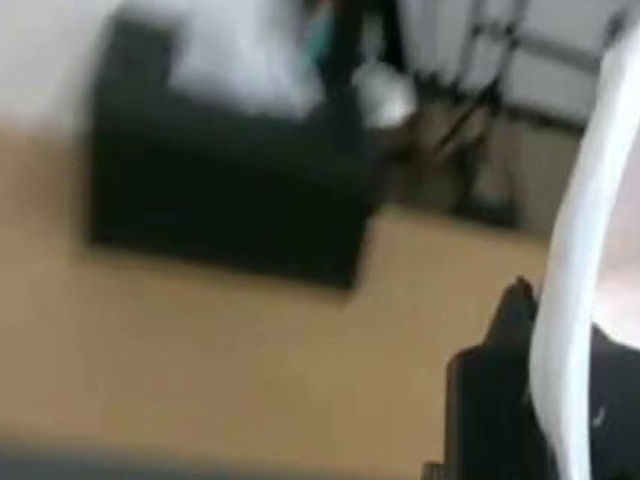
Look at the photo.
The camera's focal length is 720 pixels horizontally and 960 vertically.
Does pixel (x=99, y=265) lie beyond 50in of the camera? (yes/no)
no
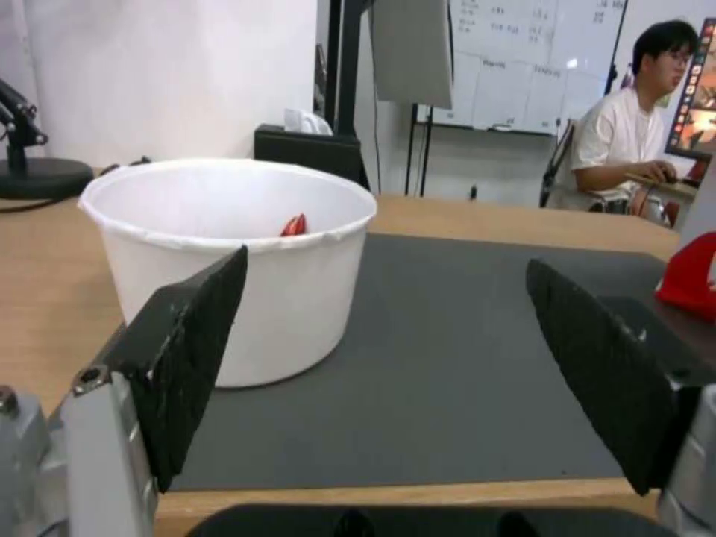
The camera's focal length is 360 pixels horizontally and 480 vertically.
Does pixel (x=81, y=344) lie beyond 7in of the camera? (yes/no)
yes
